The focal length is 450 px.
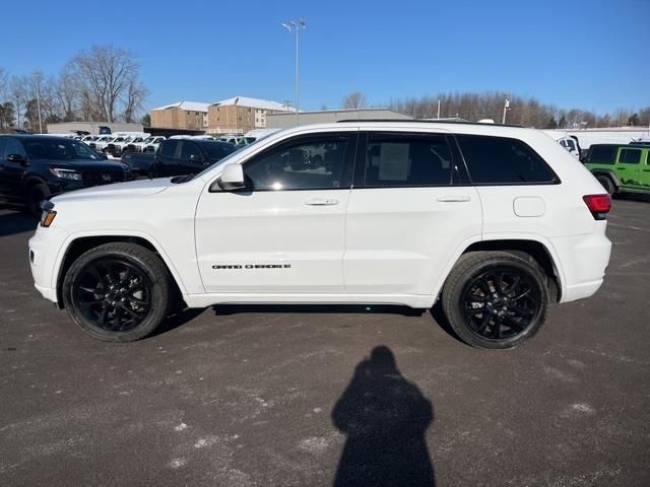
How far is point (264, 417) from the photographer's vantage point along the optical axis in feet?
9.50

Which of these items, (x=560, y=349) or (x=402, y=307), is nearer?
(x=560, y=349)

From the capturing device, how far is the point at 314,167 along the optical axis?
374 centimetres

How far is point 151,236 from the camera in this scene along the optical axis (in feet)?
12.1

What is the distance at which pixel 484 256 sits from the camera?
375cm

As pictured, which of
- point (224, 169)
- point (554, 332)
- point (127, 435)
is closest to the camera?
point (127, 435)

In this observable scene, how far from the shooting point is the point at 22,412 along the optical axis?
2.93 meters

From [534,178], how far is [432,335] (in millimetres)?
1622

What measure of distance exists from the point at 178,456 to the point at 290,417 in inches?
27.9

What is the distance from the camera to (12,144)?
9602 millimetres

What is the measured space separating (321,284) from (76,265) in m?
2.05

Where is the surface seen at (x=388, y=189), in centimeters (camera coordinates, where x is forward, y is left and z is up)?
(363, -51, 44)

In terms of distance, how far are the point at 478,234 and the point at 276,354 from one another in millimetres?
1921

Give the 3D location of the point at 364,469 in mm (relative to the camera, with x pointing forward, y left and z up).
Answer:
(2434, -211, -1217)

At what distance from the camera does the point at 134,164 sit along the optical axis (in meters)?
15.2

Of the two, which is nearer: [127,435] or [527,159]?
[127,435]

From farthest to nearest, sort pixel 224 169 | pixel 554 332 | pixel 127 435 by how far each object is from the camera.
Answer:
pixel 554 332, pixel 224 169, pixel 127 435

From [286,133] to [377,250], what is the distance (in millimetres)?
1231

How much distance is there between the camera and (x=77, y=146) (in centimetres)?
1018

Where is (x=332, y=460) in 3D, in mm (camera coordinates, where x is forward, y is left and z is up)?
(2504, -42, -1201)

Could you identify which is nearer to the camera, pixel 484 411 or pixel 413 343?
pixel 484 411

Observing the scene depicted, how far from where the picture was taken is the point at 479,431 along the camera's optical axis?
2.76m

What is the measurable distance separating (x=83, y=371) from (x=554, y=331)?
13.4 feet
